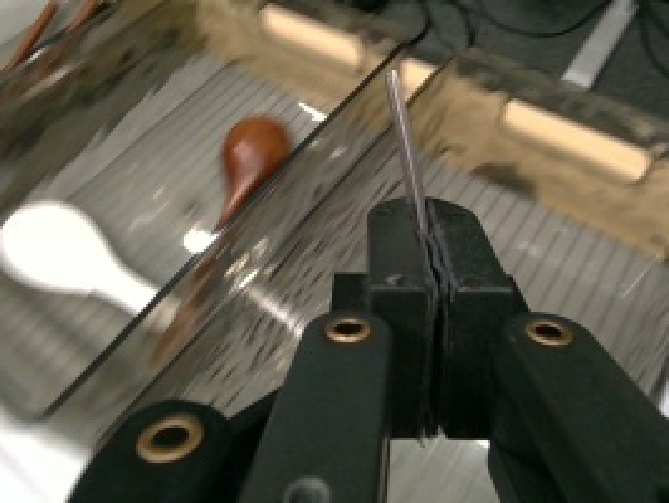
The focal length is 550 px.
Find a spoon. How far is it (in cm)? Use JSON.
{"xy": [56, 257], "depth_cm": 30.2}
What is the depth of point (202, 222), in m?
0.331
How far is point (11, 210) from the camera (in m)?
0.335
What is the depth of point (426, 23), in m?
1.515
